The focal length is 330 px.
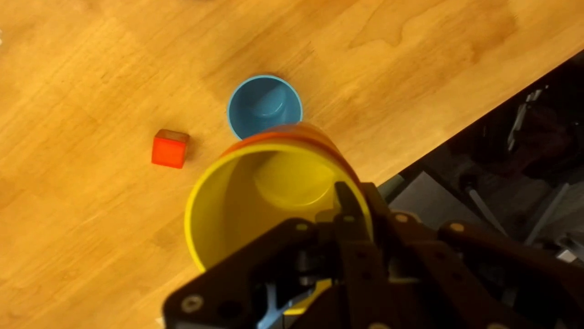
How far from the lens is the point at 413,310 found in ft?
0.279

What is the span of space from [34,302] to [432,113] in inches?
25.84

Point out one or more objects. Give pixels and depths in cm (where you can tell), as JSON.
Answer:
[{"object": "yellow cup", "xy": [292, 178], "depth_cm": 23.0}, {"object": "orange cup", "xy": [301, 130]}]

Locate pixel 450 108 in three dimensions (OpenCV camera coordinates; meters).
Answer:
(0.209, -0.077, 0.449)

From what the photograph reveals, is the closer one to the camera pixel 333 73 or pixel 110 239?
pixel 333 73

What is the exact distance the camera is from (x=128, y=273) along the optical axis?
51.4 cm

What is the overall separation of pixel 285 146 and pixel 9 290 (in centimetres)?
59.0

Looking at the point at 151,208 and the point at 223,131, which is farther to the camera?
the point at 151,208

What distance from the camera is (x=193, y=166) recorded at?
450 millimetres

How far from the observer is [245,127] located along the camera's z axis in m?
0.373

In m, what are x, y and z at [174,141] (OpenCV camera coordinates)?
(-0.144, -0.030, 0.404)

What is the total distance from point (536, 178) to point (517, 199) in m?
0.508

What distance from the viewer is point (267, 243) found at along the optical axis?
0.111 meters

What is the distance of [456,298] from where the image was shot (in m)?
0.079

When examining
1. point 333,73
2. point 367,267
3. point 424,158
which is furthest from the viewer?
point 424,158

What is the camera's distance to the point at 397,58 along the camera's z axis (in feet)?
1.359

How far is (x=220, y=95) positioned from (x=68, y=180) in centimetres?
23.5

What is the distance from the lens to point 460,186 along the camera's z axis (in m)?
1.359
